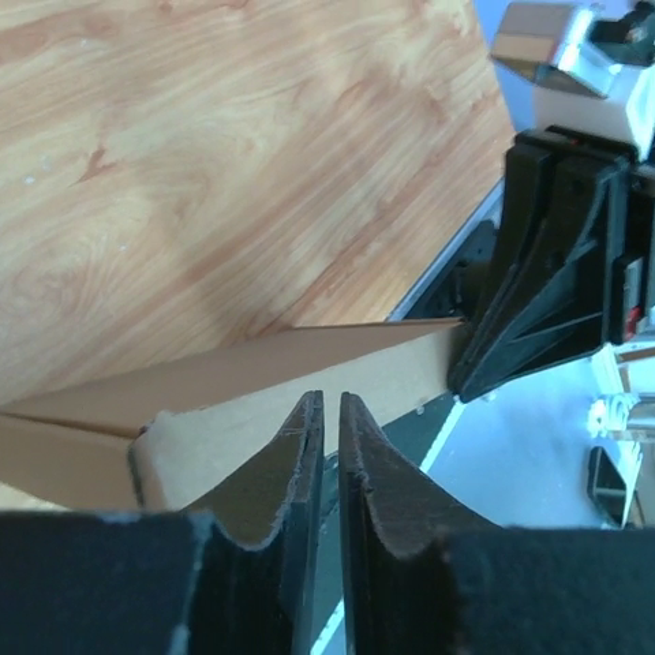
Right or left: which way to slide the gripper toward the cardboard near column 126, row 442?
a: right
b: left
Answer: b
So how far away from us is the cardboard near column 126, row 442 in this picture?
a: 16.2 cm
b: 8.5 cm
c: 30.8 cm
d: 58.6 cm
Answer: a
